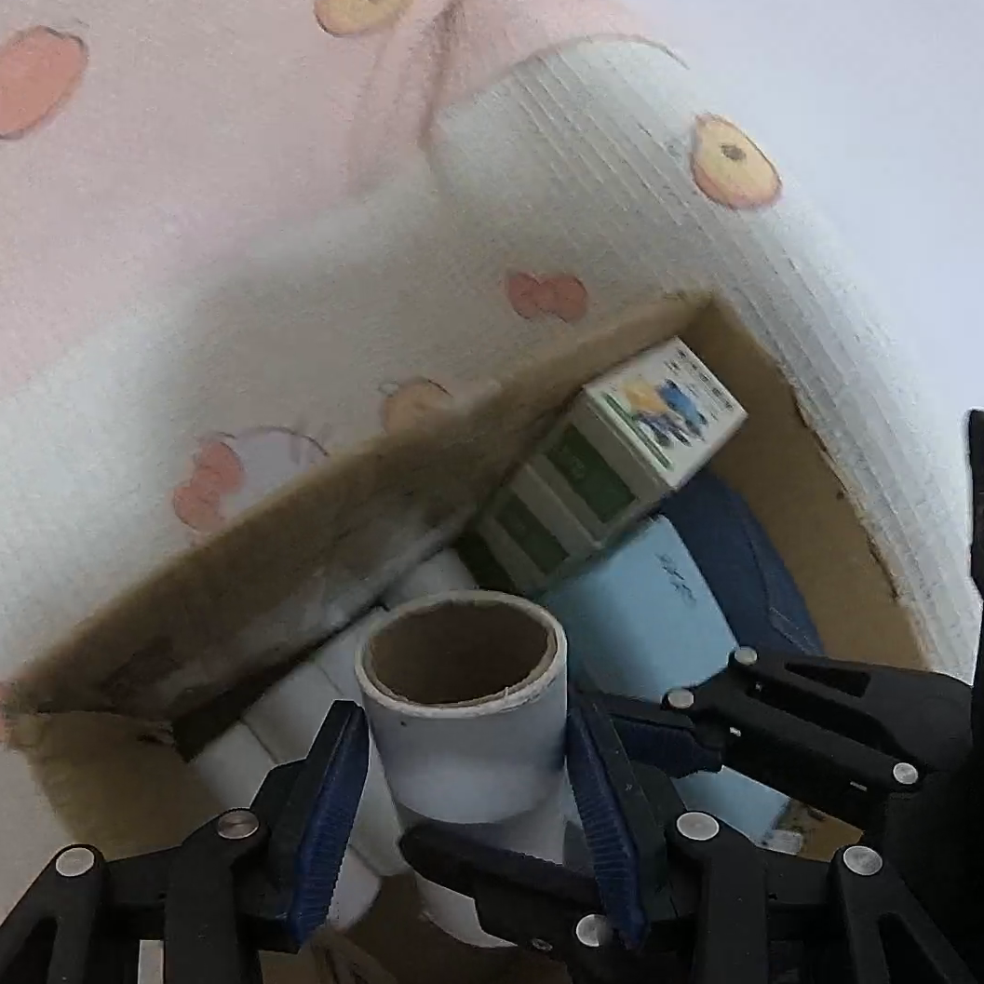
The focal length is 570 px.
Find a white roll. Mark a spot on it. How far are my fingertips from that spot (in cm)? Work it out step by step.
Where the fingertips would meet: at (476, 720), depth ≈ 13.1 cm
White roll: at (465, 671), depth ≈ 14.4 cm
Forward = object depth - fingertip depth = 14.4 - 13.1 = 1.3 cm
Right of the fingertips ≈ -0.3 cm
Down from the fingertips ≈ -0.9 cm
Total distance = √(forward² + right² + down²) = √(1.3² + (-0.3)² + (-0.9)²) = 1.6 cm
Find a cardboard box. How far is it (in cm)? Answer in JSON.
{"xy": [92, 725], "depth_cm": 10.5}
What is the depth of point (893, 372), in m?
0.215
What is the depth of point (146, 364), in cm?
27.9
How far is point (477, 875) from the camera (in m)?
0.108
